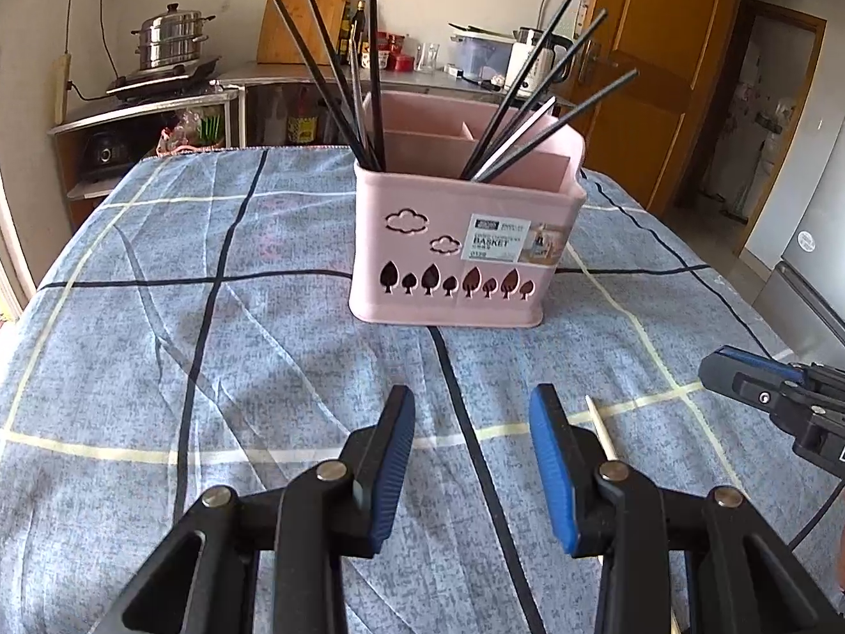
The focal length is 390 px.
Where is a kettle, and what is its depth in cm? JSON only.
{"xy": [527, 38], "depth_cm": 107.7}
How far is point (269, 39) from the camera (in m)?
1.087
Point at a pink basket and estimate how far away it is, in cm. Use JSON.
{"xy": [445, 251], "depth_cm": 24.9}
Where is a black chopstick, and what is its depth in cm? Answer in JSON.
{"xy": [516, 156], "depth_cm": 20.8}
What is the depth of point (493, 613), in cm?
13.3
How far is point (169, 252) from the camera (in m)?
0.269
